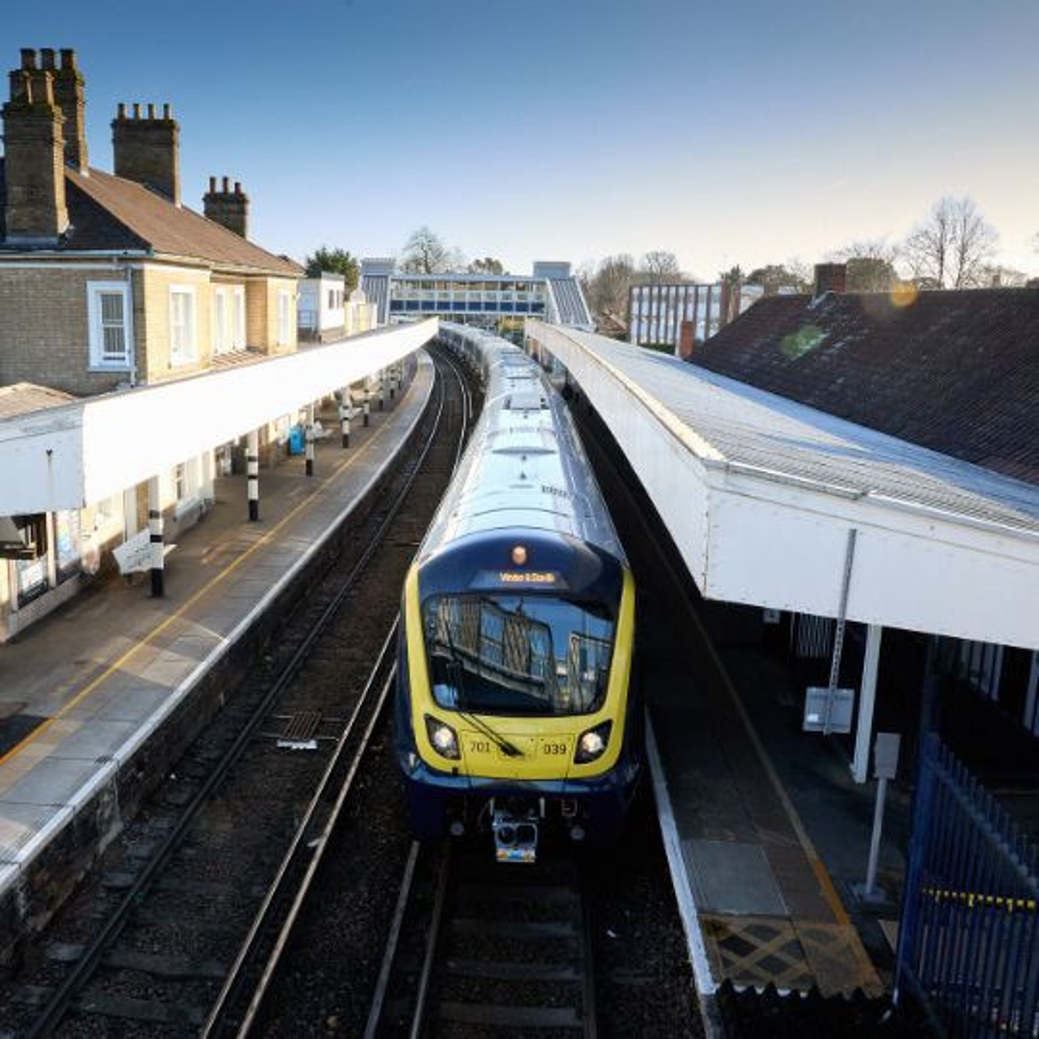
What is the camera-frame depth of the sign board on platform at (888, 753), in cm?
784.8
